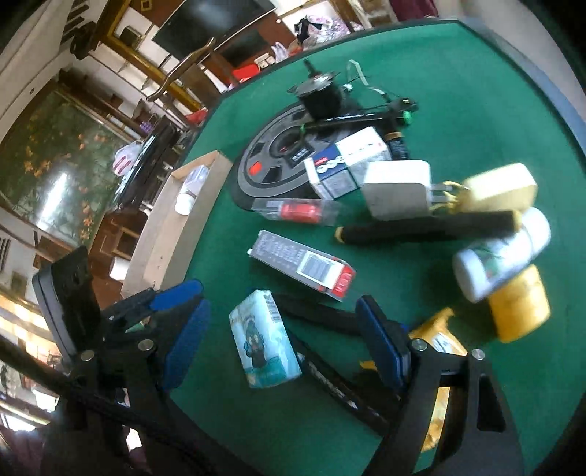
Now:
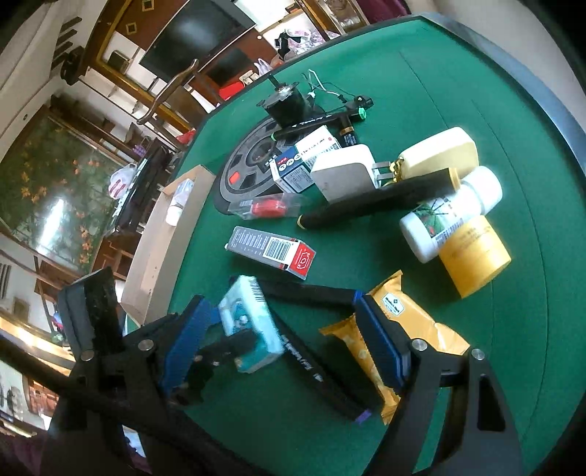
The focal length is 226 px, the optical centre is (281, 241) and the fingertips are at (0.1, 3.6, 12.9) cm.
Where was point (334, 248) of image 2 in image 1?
[375, 271]
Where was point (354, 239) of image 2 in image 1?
[398, 264]
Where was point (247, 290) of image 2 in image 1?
[263, 308]
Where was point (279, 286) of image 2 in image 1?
[307, 307]
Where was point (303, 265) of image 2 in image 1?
[343, 287]
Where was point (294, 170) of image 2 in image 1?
[336, 174]
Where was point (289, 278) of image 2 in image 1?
[324, 299]
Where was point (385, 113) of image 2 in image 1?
[429, 120]
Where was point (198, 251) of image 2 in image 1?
[210, 246]
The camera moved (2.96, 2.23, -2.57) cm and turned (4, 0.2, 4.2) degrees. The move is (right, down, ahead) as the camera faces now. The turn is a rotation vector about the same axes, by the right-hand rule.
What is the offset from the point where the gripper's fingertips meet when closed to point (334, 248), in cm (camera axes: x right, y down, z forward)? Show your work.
Match in image 1: (375, 271)
Lens distortion: too large to triangulate
Estimated depth ≈ 19.3 cm
Right of the camera = (x - centre x) · depth / focal length = (334 - 281) · 19.3 / 226 = 4.5 cm
Down from the camera = (y - centre y) · depth / focal length = (248 - 241) · 19.3 / 226 = 0.6 cm
From the fingertips = (right, down, depth) - fingertips = (4.5, 0.6, 19.3) - (0.1, 3.6, 12.9) = (4.4, -3.0, 6.4) cm
Between the fingers? no
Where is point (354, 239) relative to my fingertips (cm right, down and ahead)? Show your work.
Match in image 1: (398, 264)
Lens distortion: too large to triangulate
Estimated depth ≈ 18.4 cm
Right of the camera ≈ 6.1 cm
Down from the camera ≈ -0.1 cm
From the fingertips = (right, down, depth) - fingertips = (6.1, -0.1, 18.4) - (0.1, 3.6, 12.9) = (6.0, -3.7, 5.5) cm
Between the fingers? no
